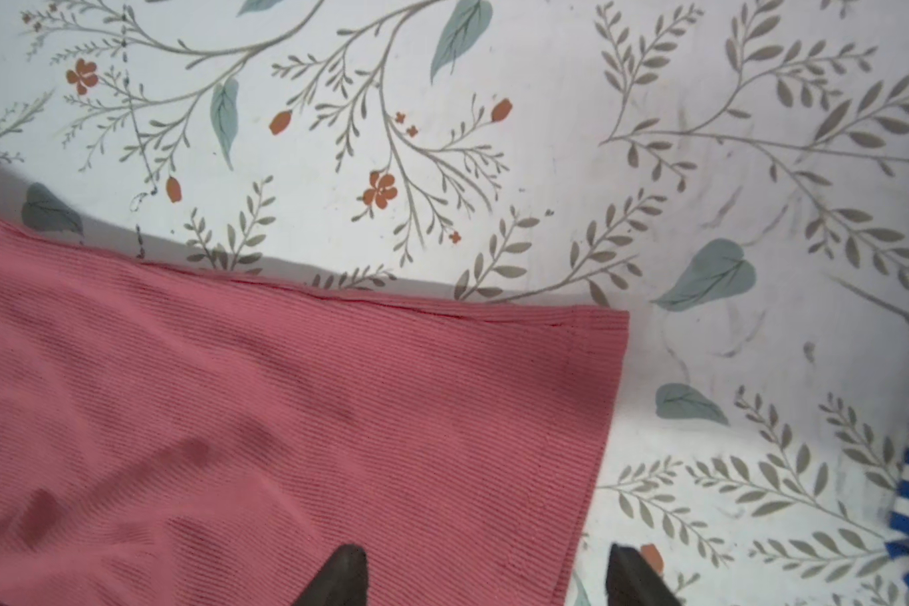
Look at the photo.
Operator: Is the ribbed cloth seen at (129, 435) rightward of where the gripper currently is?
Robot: No.
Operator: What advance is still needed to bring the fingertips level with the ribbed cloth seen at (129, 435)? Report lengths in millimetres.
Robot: 75 millimetres more.
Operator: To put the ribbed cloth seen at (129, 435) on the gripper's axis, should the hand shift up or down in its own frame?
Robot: Go down.
